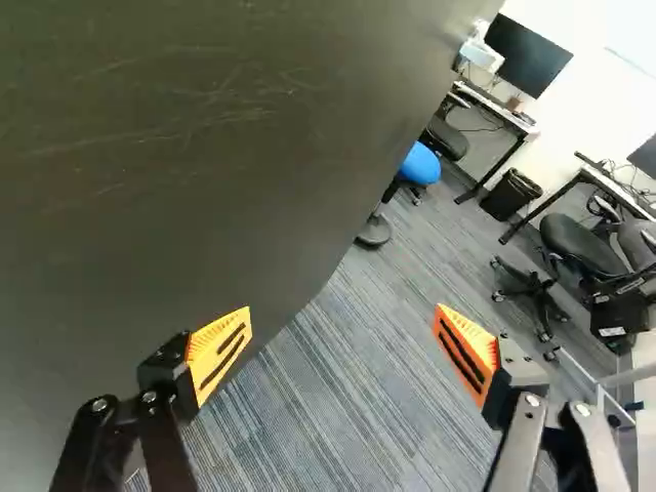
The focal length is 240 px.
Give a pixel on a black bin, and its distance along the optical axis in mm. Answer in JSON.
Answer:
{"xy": [509, 195], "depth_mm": 2342}

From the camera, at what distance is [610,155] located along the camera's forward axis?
1911 millimetres

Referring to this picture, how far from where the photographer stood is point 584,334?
1763 millimetres

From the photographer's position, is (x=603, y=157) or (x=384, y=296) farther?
(x=603, y=157)

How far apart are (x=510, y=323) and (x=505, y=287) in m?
0.33

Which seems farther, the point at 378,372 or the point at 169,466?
the point at 378,372

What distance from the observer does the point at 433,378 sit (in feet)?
3.61

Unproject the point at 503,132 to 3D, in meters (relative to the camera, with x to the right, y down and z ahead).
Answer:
(1.647, -1.236, 2.370)

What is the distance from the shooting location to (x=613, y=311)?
190.2 centimetres

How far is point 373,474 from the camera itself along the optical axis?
79.9 cm

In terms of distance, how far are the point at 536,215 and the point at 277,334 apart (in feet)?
9.10

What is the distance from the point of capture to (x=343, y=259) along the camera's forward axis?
1.35 metres

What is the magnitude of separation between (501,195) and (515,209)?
0.624 ft

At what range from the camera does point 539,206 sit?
217.8cm

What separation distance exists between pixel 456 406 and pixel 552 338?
1.07 metres

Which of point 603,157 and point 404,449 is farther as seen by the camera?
point 603,157

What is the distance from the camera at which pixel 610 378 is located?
49.95 inches

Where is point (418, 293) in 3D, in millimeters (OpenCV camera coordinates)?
(471, 209, 1402)
